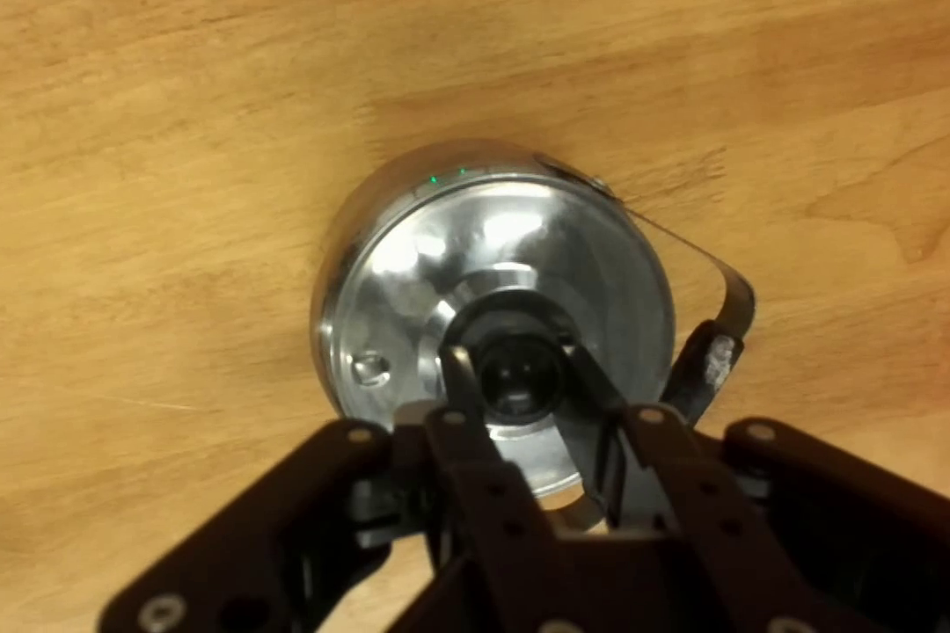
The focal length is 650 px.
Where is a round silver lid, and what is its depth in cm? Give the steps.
Location: (500, 227)
Opposite edges: (316, 294), (659, 262)
Span in the image = sqrt((659 - 316)**2 + (294 - 262)**2) = 344 px
True span ~ 9.7 cm
Distance from the camera = focal length * true span / span in the image = 650 * 9.7 / 344 = 18.3 cm
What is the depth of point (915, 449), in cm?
31.6
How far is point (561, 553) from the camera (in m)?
0.083
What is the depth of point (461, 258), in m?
0.173
